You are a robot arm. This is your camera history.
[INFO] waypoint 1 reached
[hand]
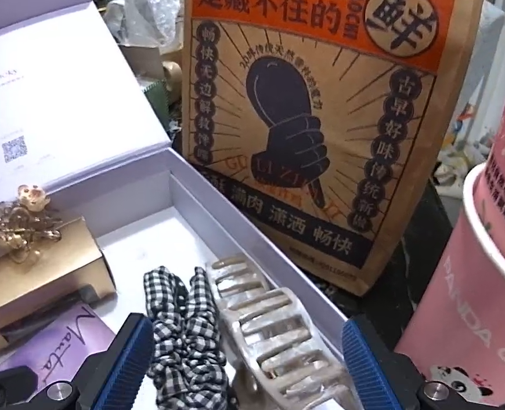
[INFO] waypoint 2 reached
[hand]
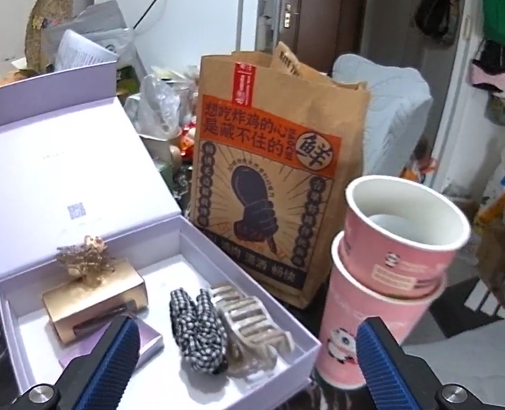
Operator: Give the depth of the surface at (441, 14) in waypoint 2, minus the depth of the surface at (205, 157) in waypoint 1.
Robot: 142.7 cm
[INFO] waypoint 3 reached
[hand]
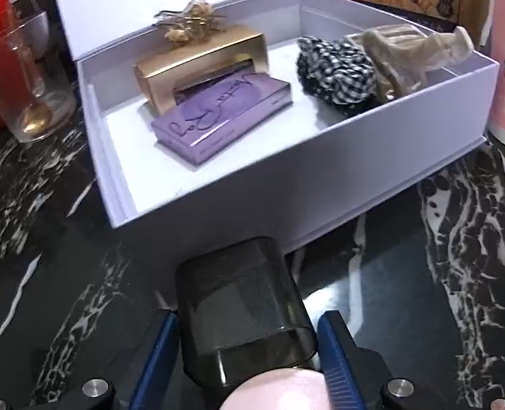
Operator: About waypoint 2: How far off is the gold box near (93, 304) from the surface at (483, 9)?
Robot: 199.9 cm
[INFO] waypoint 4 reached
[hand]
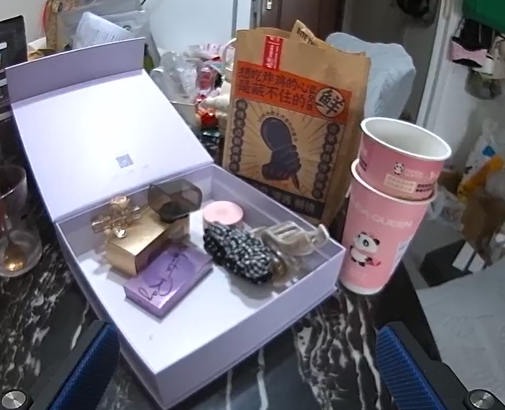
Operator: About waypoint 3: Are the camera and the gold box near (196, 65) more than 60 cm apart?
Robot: no
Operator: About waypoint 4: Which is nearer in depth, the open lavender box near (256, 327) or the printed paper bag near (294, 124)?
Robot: the open lavender box
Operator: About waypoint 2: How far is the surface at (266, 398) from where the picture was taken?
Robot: 24.3 cm
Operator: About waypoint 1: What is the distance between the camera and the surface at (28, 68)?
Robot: 25.1 cm
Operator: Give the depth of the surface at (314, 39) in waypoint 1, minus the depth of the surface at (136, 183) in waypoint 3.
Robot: -5.8 cm
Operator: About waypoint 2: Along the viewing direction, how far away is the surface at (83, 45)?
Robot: 54.1 cm
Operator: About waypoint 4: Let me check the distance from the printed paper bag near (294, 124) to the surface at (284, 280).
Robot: 17.6 cm
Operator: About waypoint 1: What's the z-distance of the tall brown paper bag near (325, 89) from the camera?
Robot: 17.2 cm
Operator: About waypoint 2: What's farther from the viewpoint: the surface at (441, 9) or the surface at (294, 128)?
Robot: the surface at (441, 9)
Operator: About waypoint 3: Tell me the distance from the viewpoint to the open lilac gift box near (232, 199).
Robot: 13.1 cm
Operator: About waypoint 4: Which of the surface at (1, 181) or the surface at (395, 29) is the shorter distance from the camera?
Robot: the surface at (1, 181)
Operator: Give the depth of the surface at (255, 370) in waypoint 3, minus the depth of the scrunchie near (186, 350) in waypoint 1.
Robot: -3.9 cm
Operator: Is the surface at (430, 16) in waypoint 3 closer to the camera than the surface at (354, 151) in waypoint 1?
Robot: no
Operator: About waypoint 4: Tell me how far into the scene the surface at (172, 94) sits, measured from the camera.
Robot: 59.2 cm
